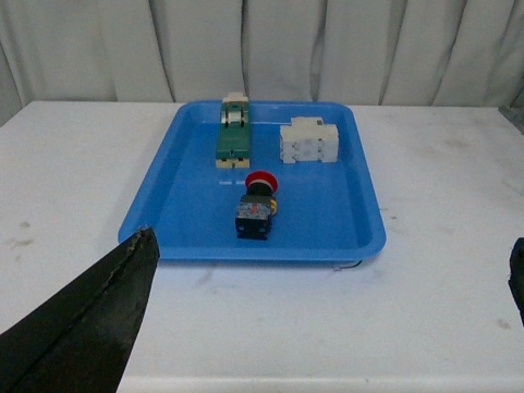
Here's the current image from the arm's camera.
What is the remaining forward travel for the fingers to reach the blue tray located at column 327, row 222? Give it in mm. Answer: 312 mm.
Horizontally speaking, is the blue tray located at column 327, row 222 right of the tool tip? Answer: Yep.
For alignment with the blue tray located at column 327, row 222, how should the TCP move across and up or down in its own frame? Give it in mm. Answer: 38 mm to the right / 262 mm down.
